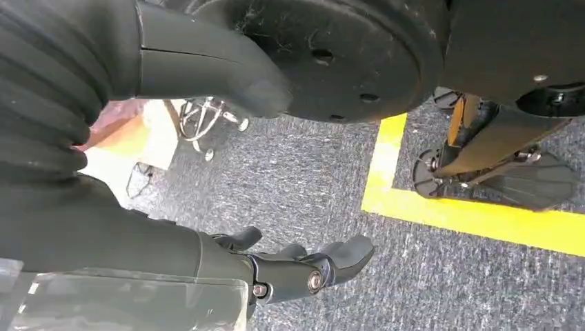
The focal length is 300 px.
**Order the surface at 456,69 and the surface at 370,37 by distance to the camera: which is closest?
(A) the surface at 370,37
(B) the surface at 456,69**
(A) the surface at 370,37

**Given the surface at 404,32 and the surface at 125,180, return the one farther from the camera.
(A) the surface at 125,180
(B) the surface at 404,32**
(A) the surface at 125,180

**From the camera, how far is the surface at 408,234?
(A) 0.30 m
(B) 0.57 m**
(B) 0.57 m

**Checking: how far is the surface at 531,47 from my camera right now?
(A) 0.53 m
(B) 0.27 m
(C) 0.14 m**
(C) 0.14 m

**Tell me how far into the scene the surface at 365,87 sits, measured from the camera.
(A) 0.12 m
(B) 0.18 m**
(A) 0.12 m

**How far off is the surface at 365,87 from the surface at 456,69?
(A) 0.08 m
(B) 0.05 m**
(A) 0.08 m

